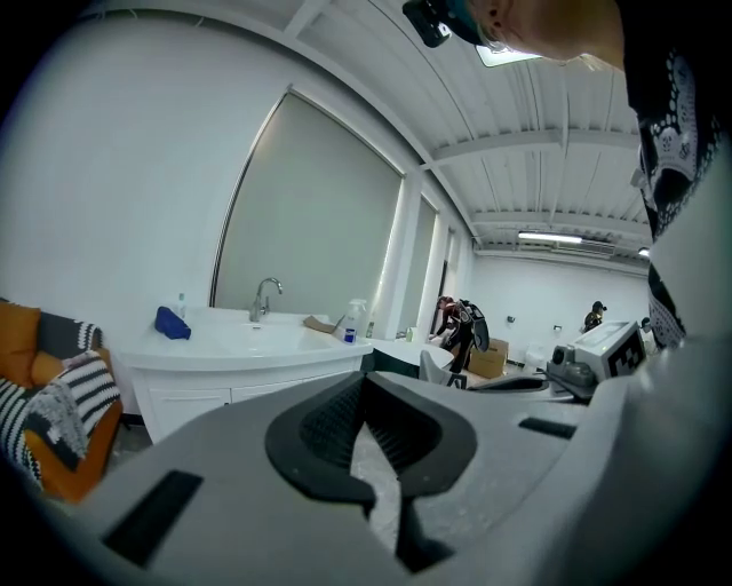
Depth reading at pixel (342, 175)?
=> 141 cm
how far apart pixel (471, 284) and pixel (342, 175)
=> 406 cm
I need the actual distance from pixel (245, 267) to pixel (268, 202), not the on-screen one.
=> 48 cm
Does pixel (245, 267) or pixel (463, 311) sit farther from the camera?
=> pixel (463, 311)
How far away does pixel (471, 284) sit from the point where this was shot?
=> 401 cm
